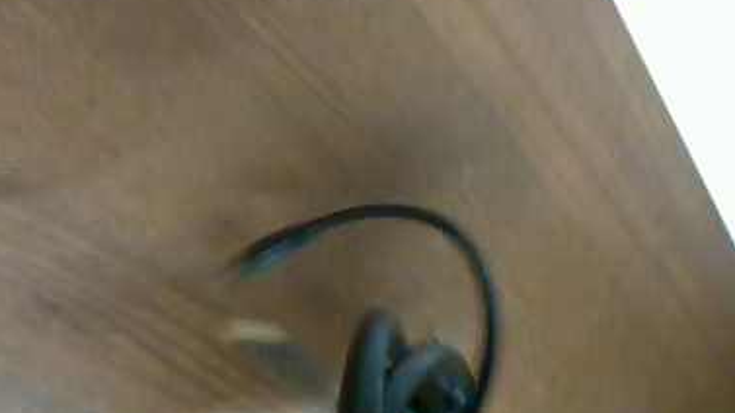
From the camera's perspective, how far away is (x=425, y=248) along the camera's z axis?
1.483 ft

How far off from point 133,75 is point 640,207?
47.3cm

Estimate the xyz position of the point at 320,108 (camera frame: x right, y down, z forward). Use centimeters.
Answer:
(-2.8, -5.8, 38.4)

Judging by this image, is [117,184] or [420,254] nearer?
[117,184]

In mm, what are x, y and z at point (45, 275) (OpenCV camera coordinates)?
(-159, 34, 309)

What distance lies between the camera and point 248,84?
0.355m

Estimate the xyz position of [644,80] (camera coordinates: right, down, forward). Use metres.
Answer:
(0.244, -0.110, 0.566)

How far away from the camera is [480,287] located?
1.614 feet

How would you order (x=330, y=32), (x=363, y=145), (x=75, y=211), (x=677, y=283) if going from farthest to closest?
(x=677, y=283) > (x=363, y=145) > (x=330, y=32) > (x=75, y=211)

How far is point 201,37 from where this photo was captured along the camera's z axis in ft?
1.103

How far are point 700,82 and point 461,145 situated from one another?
246 mm

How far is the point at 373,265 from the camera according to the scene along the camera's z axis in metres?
0.426

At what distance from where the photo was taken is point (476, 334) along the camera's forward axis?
0.499m

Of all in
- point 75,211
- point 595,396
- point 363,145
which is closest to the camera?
point 75,211

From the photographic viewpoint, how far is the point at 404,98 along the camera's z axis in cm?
41.8

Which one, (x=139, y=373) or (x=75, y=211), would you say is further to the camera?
(x=139, y=373)

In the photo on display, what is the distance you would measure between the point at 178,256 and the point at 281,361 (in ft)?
0.328

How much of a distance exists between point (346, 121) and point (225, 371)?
169 millimetres

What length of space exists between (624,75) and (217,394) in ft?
1.380

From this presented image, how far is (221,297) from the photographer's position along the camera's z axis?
14.39 inches

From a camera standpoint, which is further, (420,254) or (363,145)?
(420,254)

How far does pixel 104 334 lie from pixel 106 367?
0.019m

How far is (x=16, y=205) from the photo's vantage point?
298 mm
